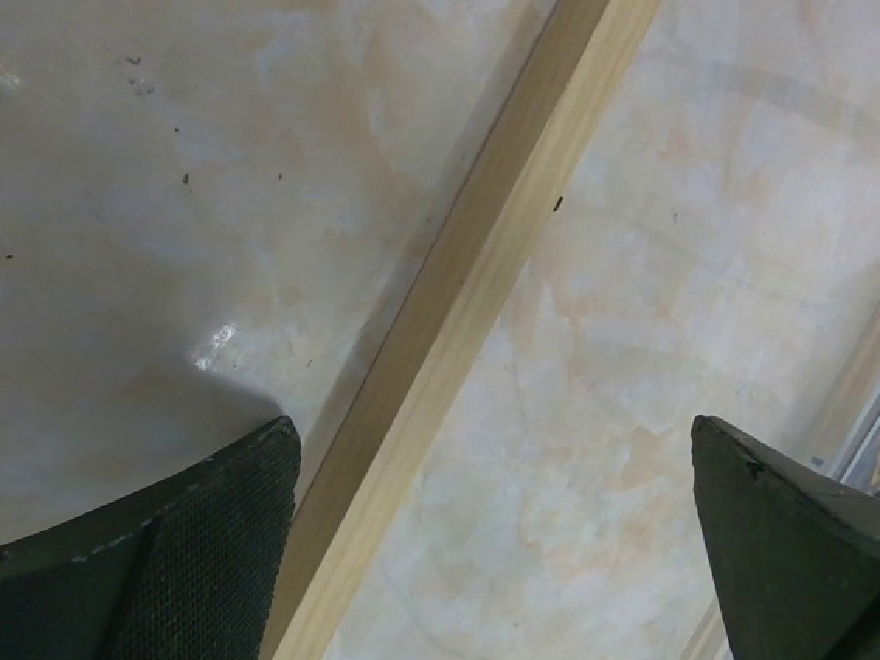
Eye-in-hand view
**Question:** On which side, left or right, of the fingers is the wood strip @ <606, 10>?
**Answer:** Pretty sure it's right.

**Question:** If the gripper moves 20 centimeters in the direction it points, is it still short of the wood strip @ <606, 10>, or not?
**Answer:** No

